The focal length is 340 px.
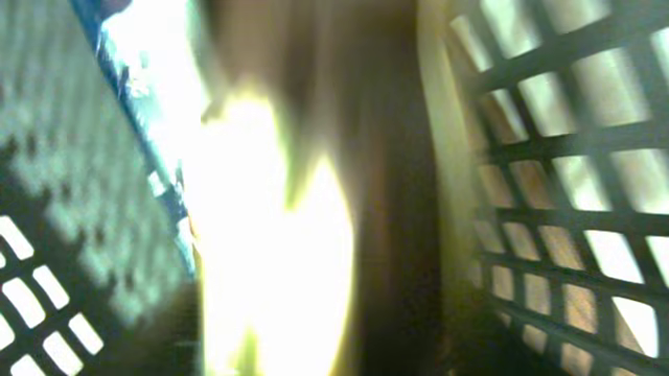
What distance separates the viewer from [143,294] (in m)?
0.242

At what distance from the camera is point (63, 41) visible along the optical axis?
0.230m

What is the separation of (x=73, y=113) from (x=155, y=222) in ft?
0.305

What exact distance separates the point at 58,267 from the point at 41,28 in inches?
6.33

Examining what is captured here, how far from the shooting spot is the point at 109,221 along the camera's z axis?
0.777 ft

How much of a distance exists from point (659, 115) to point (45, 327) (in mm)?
292

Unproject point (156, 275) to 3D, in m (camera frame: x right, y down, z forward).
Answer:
(-0.127, 0.064, 0.245)

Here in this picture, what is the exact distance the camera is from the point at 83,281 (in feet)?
0.747

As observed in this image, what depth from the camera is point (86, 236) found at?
232 mm

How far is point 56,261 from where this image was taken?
8.62 inches

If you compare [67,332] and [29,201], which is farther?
[29,201]

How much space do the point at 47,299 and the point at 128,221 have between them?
6.3 cm

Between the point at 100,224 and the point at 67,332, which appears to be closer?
the point at 67,332

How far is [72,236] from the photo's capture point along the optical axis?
230 mm

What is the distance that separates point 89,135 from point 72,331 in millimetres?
128

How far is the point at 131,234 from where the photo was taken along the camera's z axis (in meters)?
0.241

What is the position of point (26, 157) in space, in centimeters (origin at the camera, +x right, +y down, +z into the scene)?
(-20.3, -2.0, 22.4)

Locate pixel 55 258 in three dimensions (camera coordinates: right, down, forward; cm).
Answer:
(-18.0, 4.7, 21.9)

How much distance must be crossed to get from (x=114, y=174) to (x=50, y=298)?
0.085 meters

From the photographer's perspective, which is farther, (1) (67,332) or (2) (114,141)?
(2) (114,141)

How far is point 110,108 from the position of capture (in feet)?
0.784
